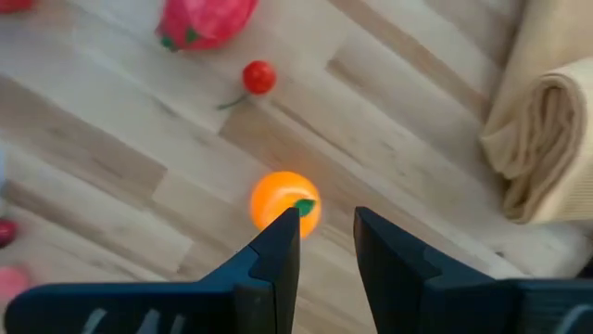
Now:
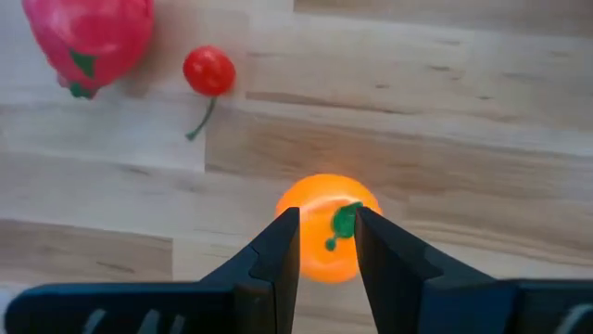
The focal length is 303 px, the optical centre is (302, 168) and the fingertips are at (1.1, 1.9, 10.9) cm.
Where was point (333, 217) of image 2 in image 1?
[295, 202]
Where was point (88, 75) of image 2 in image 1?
[186, 42]
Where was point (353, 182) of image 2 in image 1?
[311, 186]
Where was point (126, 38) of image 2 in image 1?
[222, 34]
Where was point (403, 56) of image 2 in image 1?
[372, 129]
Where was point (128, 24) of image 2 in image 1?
[229, 26]
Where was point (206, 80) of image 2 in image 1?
[256, 83]
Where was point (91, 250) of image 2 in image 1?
[94, 148]
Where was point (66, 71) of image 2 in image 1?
[171, 31]
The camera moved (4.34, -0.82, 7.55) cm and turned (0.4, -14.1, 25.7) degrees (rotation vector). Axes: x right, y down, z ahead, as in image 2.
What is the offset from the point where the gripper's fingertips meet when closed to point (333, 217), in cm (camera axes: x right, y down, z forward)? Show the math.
In image 1: (295, 202)
Lens distortion: small
Without the rotation = (295, 202) rotated by (-0.4, 14.1, -25.7) degrees = (385, 188)
Parallax in x = 385 - 333 = 52 px
Pixels from centre = 385 - 302 = 83 px
Depth = (focal length * move right - pixels from centre * move ahead) / parallax = (303 * 4.34 - 83 * 7.55) / 52 = (1315.02 - 626.65) / 52 = 688.37 / 52 = 13.2 cm
Right of the camera = (x - centre x) * depth / focal length = (333 - 302) * 13.2 / 303 = 1.4 cm
Down from the camera = (y - centre y) * depth / focal length = (217 - 168) * 13.2 / 303 = 2.1 cm
Offset = (right, down, depth) - fingertips = (1.4, 2.1, 13.2) - (1.1, 1.9, 10.9) = (0.3, 0.2, 2.3) cm
Would closing now pinch that exact spot? no
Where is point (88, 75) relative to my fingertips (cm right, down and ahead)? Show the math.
In image 1: (186, 42)
Lens distortion: small
Without the rotation = (186, 42) rotated by (-0.4, 14.1, -25.7) degrees = (225, 96)
Parallax in x = 225 - 88 = 137 px
Pixels from centre = 225 - 302 = -77 px
Depth = (focal length * move right - pixels from centre * move ahead) / parallax = (303 * 4.34 - (-77) * 7.55) / 137 = (1315.02 - (-581.35)) / 137 = 1896.37 / 137 = 13.8 cm
Right of the camera: about -9.9 cm
Down from the camera: about -4.3 cm
Offset = (right, down, depth) - fingertips = (-9.9, -4.3, 13.8) - (1.1, 1.9, 10.9) = (-11.0, -6.2, 2.9) cm
Would closing now pinch that exact spot? no
